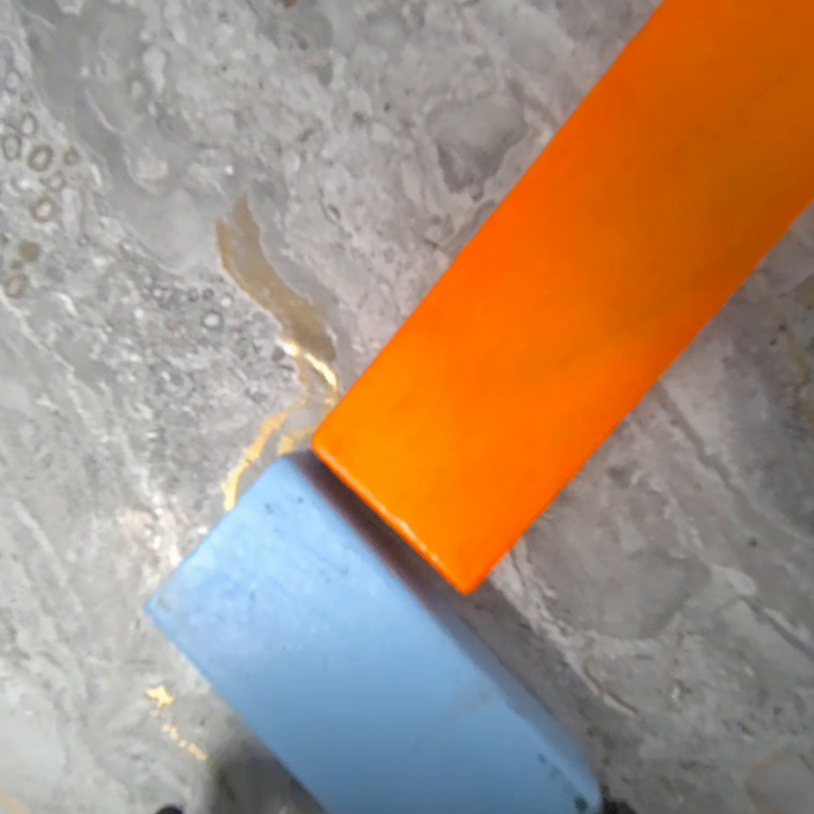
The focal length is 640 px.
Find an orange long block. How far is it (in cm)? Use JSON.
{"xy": [798, 25], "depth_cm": 7.5}
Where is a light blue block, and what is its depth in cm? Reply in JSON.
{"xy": [301, 607], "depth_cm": 8.3}
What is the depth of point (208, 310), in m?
0.096
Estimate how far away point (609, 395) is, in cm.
7.9
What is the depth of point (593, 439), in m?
0.080
